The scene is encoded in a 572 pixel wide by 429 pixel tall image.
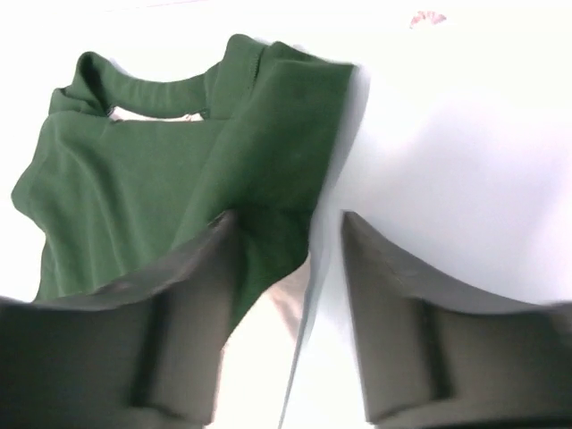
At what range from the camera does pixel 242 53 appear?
18.2 centimetres

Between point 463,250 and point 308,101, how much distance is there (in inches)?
3.71

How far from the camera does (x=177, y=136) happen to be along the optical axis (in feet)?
0.673

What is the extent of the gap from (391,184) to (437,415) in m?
0.111

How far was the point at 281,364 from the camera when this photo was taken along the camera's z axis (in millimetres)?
177

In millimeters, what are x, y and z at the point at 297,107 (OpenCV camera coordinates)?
(4, -49, 157)

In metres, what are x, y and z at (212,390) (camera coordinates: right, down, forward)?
(-0.025, 0.059, 0.111)

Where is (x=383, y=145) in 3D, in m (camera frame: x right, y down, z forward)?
(0.045, -0.032, 0.162)

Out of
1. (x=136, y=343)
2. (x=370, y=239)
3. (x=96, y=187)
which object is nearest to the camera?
(x=136, y=343)

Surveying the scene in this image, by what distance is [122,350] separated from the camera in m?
0.059

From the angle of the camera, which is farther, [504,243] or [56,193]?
[56,193]

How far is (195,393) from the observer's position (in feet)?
0.311

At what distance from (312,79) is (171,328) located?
125mm

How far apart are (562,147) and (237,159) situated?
0.429ft

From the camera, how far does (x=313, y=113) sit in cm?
16.0

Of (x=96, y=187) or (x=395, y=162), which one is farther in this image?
(x=96, y=187)

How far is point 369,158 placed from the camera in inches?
6.49

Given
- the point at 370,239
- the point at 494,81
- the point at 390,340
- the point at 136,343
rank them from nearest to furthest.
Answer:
the point at 136,343, the point at 390,340, the point at 370,239, the point at 494,81

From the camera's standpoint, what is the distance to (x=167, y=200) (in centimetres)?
20.5

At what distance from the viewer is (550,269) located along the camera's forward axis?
121 millimetres

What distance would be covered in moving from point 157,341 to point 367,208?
11.6 cm

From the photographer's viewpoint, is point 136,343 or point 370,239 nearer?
point 136,343

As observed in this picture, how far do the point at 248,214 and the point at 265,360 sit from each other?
0.265 feet
